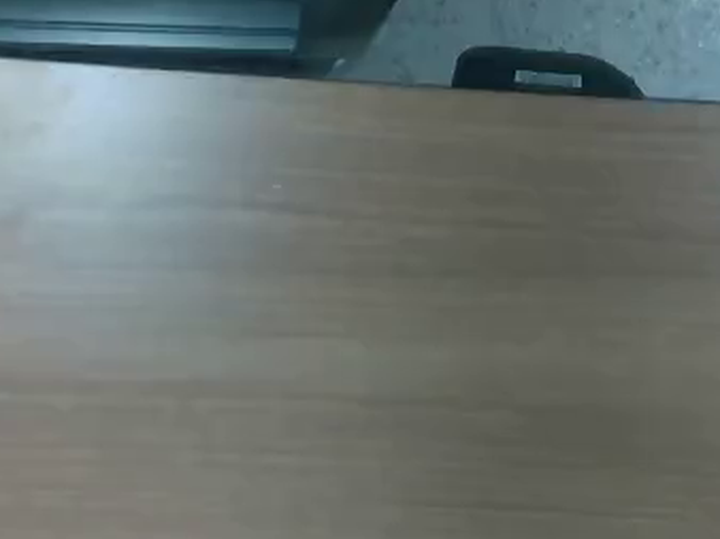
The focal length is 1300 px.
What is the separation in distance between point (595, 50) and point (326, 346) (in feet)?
2.627

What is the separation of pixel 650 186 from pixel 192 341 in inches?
8.29

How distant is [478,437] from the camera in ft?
1.875

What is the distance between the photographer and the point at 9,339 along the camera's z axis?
0.555 meters

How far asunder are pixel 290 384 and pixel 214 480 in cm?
5.4

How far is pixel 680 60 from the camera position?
1.291 m

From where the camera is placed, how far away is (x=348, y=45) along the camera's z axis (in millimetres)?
1004

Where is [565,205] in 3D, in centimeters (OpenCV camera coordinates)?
(9.0, -2.8, 56.7)

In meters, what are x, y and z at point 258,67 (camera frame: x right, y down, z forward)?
(-0.088, -0.176, 1.145)

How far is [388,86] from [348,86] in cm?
1.7

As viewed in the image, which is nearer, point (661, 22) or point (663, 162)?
point (663, 162)

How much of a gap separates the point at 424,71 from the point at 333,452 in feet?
2.502

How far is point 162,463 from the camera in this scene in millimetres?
563

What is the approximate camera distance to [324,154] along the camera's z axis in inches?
21.98

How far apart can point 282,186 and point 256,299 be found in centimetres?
5.0

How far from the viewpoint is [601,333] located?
0.572m

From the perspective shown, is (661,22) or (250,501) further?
(661,22)

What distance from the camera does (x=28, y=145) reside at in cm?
55.0

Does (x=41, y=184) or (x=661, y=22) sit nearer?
(x=41, y=184)

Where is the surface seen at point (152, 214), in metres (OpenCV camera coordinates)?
(-0.088, -0.023, 0.555)

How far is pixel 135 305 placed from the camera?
55.7cm
